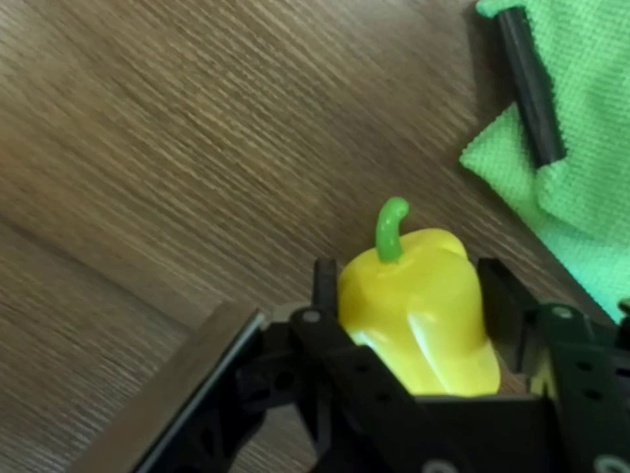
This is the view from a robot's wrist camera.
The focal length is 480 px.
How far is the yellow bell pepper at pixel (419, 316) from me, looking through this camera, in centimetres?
Roughly 14.2 centimetres.
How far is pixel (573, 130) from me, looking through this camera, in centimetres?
Roughly 14.3 centimetres.
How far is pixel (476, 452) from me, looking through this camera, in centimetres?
Roughly 8.1 centimetres.
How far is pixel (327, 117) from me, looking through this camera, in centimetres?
Roughly 16.7 centimetres.
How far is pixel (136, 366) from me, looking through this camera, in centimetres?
Roughly 20.1 centimetres.
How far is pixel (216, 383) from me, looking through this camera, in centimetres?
Roughly 9.8 centimetres.
